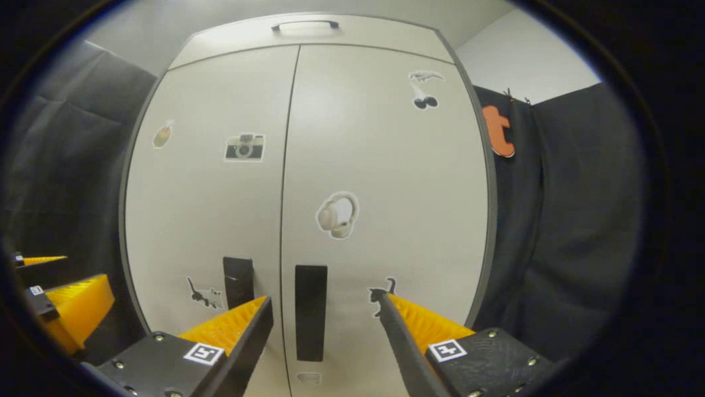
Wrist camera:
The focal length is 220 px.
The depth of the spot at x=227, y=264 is 174 millimetres.
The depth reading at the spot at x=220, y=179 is 186 millimetres.
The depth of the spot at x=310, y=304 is 181 millimetres.
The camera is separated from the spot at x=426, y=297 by 195 millimetres.
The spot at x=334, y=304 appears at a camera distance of 184 millimetres.
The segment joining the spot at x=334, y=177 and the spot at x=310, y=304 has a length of 142 millimetres.
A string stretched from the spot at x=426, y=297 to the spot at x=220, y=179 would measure 257 millimetres.
